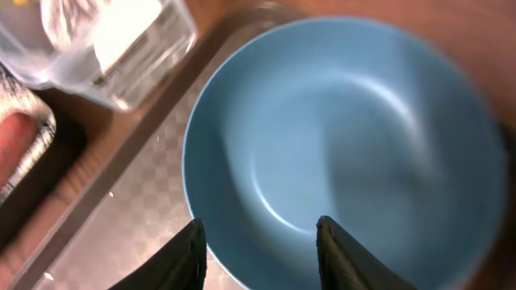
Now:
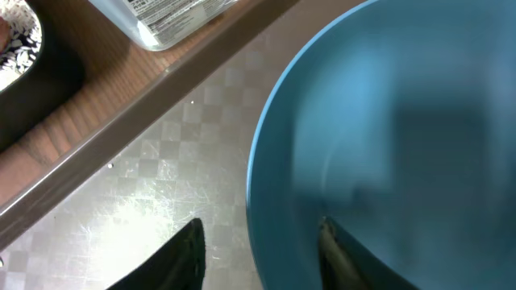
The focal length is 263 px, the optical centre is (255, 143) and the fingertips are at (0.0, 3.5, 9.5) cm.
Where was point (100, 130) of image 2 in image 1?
[99, 170]
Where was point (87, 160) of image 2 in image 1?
[95, 192]
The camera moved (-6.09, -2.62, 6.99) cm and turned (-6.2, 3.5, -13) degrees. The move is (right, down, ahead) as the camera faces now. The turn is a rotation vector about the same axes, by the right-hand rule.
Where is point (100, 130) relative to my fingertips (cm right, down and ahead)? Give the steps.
In image 1: (99, 170)
Lens distortion: small
Without the rotation = (99, 170) rotated by (6.2, -3.5, 13) degrees = (77, 103)
Disparity in y = 103 - 130 = -27 px
Pixels from centre = 103 - 143 = -40 px
Depth = (focal length * move down - pixels from centre * move ahead) / disparity = (263 * (-2.62) - (-40) * 6.99) / (-27) = (-689.06 - (-279.6)) / (-27) = -409.46 / (-27) = 15.2 cm
Right of the camera = (x - centre x) * depth / focal length = (100 - 255) * 15.2 / 263 = -9.0 cm
Down from the camera = (y - centre y) * depth / focal length = (130 - 143) * 15.2 / 263 = -0.8 cm
From the fingertips = (right, down, depth) - fingertips = (-9.0, -0.8, 15.2) - (0.0, 3.5, 9.5) = (-9.0, -4.3, 5.7) cm
Would closing now pinch that exact spot? no
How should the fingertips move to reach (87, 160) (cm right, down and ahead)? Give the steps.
In image 1: (95, 192)
Lens distortion: small
Without the rotation = (95, 192) rotated by (6.2, -3.5, 13) degrees = (69, 125)
Disparity in y = 125 - 160 = -35 px
Pixels from centre = 125 - 143 = -18 px
Depth = (focal length * move down - pixels from centre * move ahead) / disparity = (263 * (-2.62) - (-18) * 6.99) / (-35) = (-689.06 - (-125.82)) / (-35) = -563.24 / (-35) = 16.1 cm
Right of the camera = (x - centre x) * depth / focal length = (87 - 255) * 16.1 / 263 = -10.3 cm
Down from the camera = (y - centre y) * depth / focal length = (160 - 143) * 16.1 / 263 = 1.0 cm
From the fingertips = (right, down, depth) - fingertips = (-10.3, 1.0, 16.1) - (0.0, 3.5, 9.5) = (-10.3, -2.5, 6.6) cm
Would closing now pinch that exact spot? no
